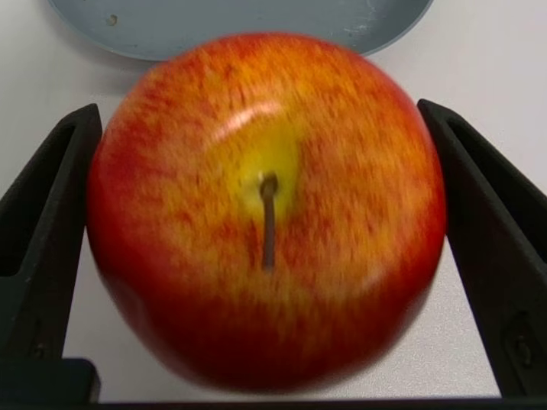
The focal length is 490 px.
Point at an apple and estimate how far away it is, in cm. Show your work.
Position in the image: (266, 185)
Edges: (87, 212), (445, 212)
Span in the image = 445 - 87 = 358 px
True span ~ 6.4 cm
Depth = focal length * true span / span in the image = 490 * 6.4 / 358 = 8.8 cm
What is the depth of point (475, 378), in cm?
14.6
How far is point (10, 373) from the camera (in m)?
0.06
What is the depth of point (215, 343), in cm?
7.9
